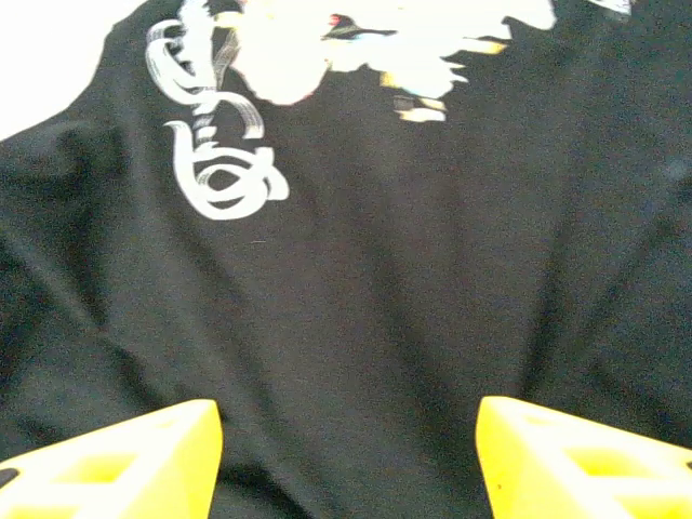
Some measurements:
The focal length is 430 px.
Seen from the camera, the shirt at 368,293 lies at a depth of 18.5 cm.
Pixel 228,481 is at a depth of 18.2 cm.
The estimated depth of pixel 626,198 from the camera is 17.5 cm.
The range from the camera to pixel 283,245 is 19.5 cm.
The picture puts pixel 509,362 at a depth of 17.0 cm.
